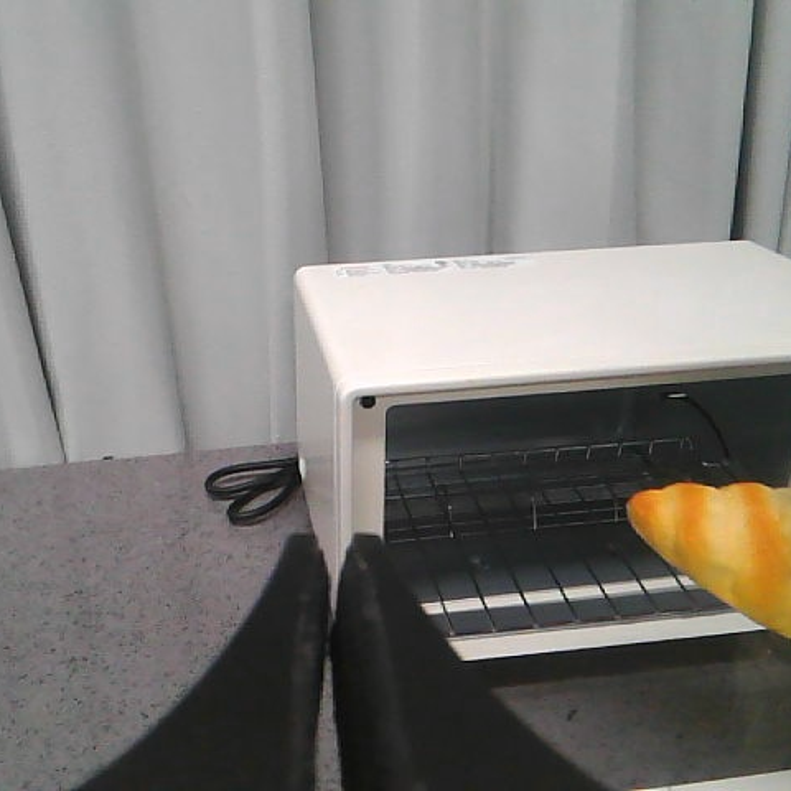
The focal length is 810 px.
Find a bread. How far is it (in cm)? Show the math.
Location: (745, 539)
Opposite edges: (734, 606), (781, 488)
Size in pixels = sqrt((781 - 734)**2 + (606 - 488)**2) = 127 px
True size ~ 5.1 cm
Distance = focal length * true size / size in pixels = 810 * 5.1 / 127 = 32.5 cm
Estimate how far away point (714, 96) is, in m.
0.719
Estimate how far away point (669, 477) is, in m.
0.614
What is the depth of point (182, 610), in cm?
55.0
